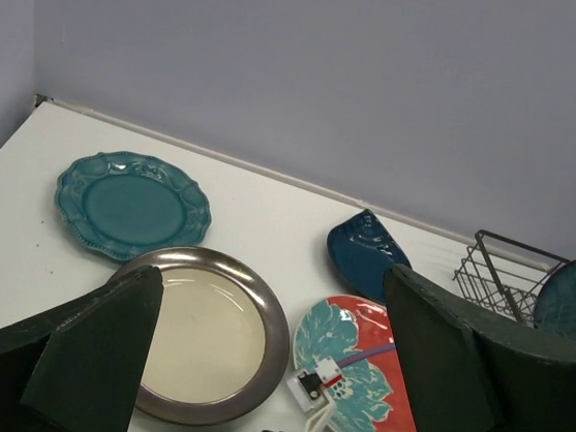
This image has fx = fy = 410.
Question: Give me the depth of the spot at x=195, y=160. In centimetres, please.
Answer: Roughly 70.8 centimetres

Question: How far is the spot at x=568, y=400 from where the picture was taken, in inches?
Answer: Roughly 2.1 inches

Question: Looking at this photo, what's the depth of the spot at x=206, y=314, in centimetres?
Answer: Roughly 48.7 centimetres

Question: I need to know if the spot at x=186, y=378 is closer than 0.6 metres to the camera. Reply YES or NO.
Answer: YES

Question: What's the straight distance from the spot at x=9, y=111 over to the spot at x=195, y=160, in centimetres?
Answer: Roughly 28.4 centimetres

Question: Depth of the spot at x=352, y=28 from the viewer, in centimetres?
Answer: Roughly 62.1 centimetres

